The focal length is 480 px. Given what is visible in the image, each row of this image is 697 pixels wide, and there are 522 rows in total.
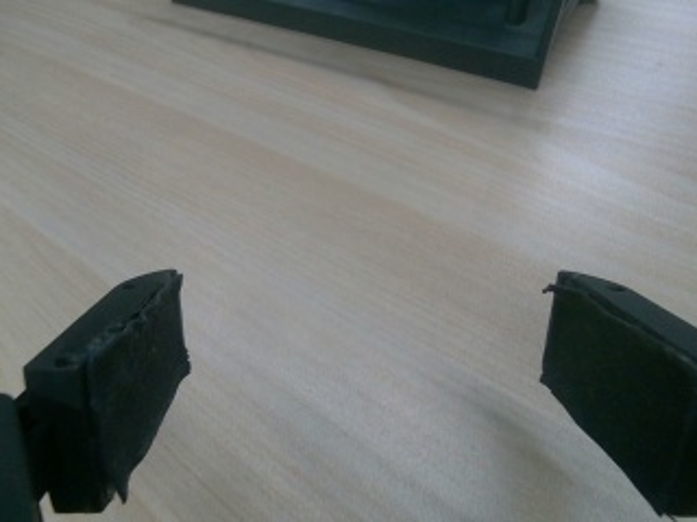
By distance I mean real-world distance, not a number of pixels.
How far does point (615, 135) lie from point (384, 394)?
0.14m

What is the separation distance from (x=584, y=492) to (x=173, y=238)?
0.14 m

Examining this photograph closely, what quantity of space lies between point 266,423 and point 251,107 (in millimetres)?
145

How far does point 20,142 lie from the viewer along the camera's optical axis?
0.692 feet

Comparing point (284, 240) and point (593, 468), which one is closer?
point (593, 468)

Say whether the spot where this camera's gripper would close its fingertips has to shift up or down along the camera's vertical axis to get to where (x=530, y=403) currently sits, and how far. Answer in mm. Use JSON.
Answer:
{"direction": "down", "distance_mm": 31}

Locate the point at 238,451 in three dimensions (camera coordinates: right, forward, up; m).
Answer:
(-0.029, 0.121, -0.049)

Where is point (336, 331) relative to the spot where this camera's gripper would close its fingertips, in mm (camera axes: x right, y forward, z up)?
(-6, 28, -14)

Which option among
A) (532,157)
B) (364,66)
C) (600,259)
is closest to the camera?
(600,259)

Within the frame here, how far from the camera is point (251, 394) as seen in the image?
0.13 meters

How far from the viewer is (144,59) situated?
0.818 feet

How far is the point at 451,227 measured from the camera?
0.532 feet

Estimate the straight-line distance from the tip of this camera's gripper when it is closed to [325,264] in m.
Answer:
0.04

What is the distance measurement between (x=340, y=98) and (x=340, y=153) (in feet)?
0.12

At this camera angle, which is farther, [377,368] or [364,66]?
[364,66]

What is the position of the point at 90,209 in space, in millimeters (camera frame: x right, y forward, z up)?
(-101, 179, 20)

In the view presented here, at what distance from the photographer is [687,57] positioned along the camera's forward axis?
0.706 ft

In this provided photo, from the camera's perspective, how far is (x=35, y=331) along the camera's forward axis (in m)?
0.15

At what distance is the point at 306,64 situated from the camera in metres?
0.23

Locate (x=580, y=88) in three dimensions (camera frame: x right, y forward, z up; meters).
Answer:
(0.098, 0.206, 0.074)

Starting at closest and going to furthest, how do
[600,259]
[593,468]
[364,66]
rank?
[593,468] < [600,259] < [364,66]

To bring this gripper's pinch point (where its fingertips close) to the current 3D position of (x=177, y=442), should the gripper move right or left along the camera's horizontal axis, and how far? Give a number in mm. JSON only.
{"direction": "left", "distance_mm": 47}

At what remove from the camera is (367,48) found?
237 millimetres

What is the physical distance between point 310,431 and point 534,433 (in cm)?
5.6

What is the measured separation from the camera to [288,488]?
4.52 inches

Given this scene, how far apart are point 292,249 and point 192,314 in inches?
1.54

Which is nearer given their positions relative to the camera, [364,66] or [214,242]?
[214,242]
